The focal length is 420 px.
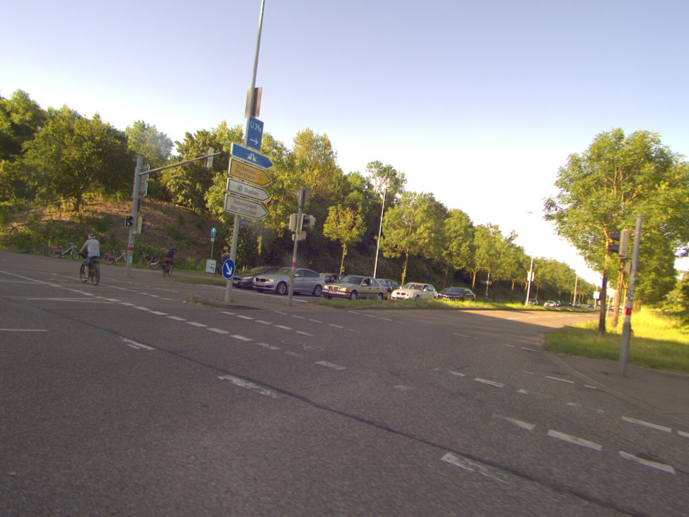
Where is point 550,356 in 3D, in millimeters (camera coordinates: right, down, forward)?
(5644, 2577, 11587)

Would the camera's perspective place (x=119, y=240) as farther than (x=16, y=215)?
No

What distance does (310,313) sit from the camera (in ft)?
45.9

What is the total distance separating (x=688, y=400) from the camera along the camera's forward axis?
7.65 metres

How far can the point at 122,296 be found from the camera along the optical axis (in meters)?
12.2

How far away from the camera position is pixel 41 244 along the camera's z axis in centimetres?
3012

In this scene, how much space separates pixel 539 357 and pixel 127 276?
1966 cm

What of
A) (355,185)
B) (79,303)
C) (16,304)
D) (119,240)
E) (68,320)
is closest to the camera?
(68,320)

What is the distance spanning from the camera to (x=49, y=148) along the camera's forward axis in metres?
33.2

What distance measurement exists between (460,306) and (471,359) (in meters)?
18.5

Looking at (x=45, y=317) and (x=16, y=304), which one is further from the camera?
(x=16, y=304)

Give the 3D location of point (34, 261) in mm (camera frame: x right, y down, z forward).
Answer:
(-16831, 173, 23111)

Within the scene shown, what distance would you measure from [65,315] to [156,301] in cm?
381

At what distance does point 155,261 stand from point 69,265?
5.63 m

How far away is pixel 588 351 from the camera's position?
12238 millimetres

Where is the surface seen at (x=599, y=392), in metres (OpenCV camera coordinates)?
(4.58, 2.32, 7.57)

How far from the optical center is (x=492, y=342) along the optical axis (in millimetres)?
12894

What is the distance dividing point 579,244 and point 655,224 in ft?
33.3

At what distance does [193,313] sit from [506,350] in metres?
8.28

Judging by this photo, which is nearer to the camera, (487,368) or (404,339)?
(487,368)

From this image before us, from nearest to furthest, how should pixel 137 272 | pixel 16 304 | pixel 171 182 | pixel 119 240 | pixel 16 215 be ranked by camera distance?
pixel 16 304 → pixel 137 272 → pixel 119 240 → pixel 16 215 → pixel 171 182

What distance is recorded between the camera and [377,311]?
17744mm

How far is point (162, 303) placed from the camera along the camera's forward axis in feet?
37.8
